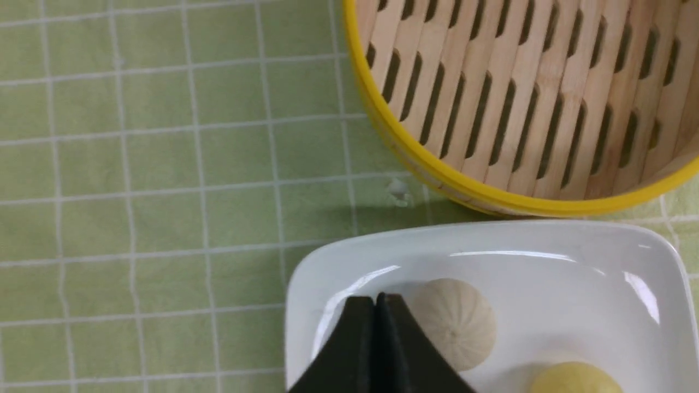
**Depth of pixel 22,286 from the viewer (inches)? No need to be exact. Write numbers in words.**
thirteen inches

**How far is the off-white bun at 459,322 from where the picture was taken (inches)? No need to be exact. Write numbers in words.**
ten inches

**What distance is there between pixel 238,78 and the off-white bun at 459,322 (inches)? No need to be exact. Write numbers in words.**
eight inches

